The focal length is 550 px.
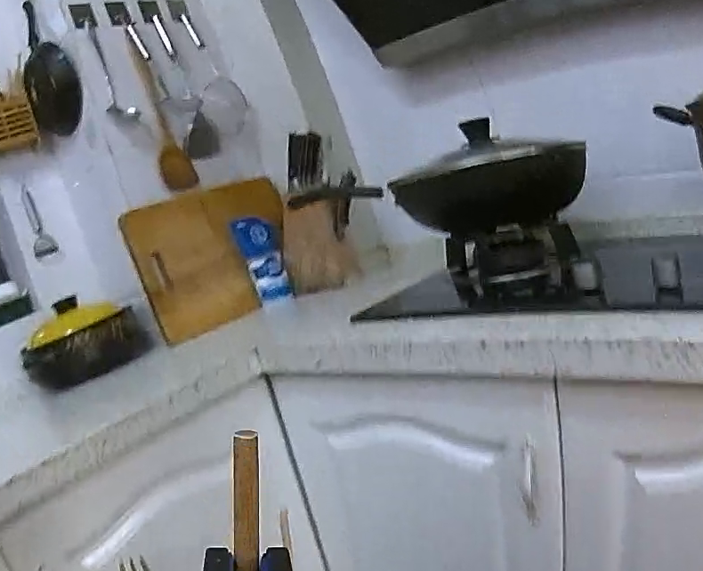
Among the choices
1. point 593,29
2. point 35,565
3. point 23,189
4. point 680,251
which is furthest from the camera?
point 23,189

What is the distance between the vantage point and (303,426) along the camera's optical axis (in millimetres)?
809

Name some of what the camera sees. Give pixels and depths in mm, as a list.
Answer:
- black wok (487,179): 712 mm

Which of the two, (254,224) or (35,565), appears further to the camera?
(254,224)

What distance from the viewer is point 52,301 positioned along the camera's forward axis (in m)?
1.098

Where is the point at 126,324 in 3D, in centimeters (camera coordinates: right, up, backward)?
(-42.7, -6.4, -98.9)

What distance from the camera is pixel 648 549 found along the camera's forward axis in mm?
497

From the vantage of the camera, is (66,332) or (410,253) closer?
(66,332)

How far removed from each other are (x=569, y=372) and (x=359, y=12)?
2.685ft

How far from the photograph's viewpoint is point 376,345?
64.8 centimetres

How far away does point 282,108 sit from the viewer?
120.9cm

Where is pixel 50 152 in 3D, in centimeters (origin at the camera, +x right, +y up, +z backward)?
(-66.7, 34.7, -111.9)

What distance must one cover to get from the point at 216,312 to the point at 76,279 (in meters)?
0.364

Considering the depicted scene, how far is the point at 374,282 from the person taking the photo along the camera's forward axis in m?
1.086

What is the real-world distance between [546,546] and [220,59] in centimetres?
119.4

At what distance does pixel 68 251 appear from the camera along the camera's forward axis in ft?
3.712

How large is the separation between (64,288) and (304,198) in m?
0.600

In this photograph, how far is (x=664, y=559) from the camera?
48.4 centimetres
